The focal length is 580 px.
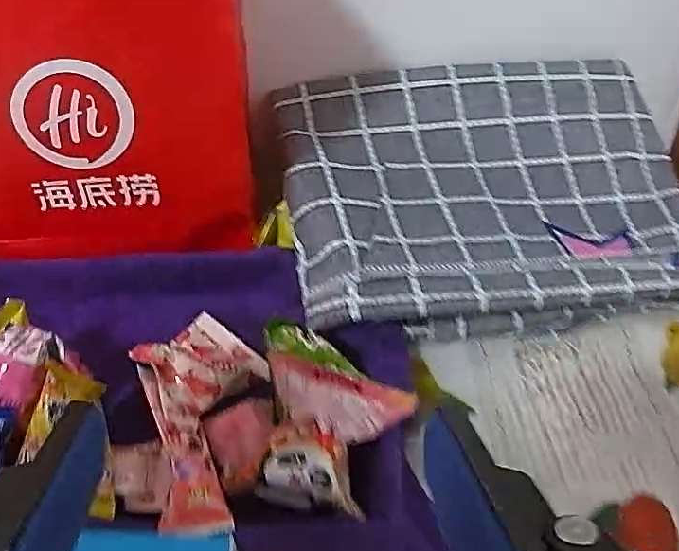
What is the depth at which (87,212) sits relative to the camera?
39.2cm

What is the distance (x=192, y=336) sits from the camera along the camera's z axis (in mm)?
387

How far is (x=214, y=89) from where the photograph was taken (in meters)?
0.34

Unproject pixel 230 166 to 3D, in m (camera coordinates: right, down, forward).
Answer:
(-0.072, -0.073, 0.383)

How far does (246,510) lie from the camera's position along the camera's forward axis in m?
0.29

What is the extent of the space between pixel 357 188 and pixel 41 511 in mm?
361

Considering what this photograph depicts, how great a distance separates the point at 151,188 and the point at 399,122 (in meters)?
0.21

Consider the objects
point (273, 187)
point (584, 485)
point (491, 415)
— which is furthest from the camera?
point (273, 187)

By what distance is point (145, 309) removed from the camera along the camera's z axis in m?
0.41

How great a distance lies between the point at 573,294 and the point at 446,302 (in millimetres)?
98

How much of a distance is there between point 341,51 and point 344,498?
1.143ft

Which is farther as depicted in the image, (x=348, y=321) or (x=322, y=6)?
(x=322, y=6)

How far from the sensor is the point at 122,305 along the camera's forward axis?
0.42m

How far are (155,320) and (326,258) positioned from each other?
0.13 metres

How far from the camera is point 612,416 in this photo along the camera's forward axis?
36.9cm

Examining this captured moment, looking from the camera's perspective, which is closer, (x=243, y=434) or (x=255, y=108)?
(x=243, y=434)

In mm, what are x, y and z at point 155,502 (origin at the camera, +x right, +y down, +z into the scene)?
(-100, 129, 300)

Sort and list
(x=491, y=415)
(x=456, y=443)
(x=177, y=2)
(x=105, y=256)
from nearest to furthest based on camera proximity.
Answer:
(x=456, y=443), (x=177, y=2), (x=491, y=415), (x=105, y=256)

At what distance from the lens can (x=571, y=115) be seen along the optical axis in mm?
470

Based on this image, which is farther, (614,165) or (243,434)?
(614,165)

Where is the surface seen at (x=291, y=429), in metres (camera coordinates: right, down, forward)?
(-0.023, 0.078, 0.289)

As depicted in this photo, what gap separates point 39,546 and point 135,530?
0.724 feet

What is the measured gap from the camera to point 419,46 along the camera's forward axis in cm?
46.7
